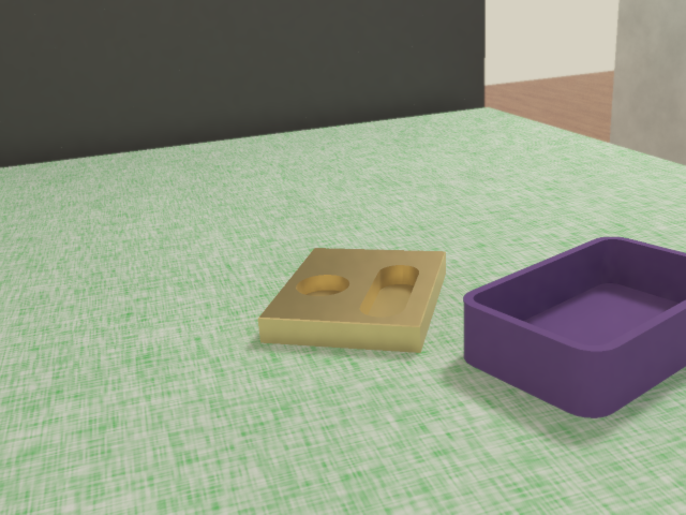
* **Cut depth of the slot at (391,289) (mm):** 11 millimetres
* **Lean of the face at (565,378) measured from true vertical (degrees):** 0 degrees
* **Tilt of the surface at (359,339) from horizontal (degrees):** 90 degrees
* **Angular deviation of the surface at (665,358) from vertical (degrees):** 0 degrees
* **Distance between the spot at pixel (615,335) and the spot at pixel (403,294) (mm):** 110 millimetres
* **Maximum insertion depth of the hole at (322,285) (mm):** 9 millimetres
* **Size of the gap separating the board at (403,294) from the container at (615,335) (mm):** 19 millimetres
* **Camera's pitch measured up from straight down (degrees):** 69 degrees
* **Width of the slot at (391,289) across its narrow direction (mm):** 22 millimetres
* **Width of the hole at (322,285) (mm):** 28 millimetres
